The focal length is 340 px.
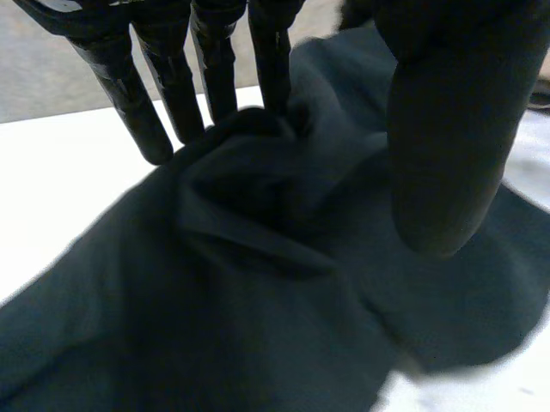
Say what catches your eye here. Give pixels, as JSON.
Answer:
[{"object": "garment", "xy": [259, 300]}]

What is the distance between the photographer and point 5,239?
296mm

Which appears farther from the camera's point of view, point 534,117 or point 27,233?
point 534,117

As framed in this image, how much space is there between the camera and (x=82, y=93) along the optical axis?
2.047 feet

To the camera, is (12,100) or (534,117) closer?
(534,117)

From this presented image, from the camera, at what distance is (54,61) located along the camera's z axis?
58.4cm

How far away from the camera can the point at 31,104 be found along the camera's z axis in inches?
23.82

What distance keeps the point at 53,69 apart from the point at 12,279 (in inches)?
19.34

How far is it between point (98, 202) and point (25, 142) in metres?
0.281

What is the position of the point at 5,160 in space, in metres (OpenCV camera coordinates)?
(-0.363, -0.064, 0.449)

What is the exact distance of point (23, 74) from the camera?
0.579 m

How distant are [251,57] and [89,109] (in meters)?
0.333

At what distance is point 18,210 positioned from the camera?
33.8 cm

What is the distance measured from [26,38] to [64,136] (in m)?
0.195

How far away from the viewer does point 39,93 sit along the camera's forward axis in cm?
60.1

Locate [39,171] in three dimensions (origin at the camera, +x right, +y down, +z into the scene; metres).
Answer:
(-0.294, -0.047, 0.415)

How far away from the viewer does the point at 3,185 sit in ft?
1.267
